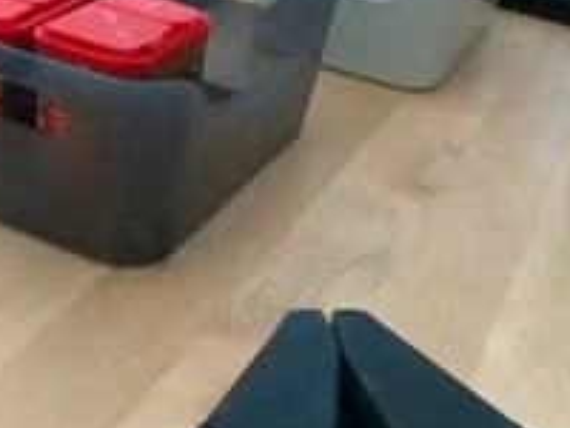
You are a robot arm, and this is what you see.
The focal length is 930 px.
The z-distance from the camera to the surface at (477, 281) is 378 mm.
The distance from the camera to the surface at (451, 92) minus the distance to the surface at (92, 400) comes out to 262 mm.
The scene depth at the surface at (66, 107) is 326 mm.
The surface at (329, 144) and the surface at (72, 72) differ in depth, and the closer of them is the surface at (72, 72).
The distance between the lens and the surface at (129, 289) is 338 mm.
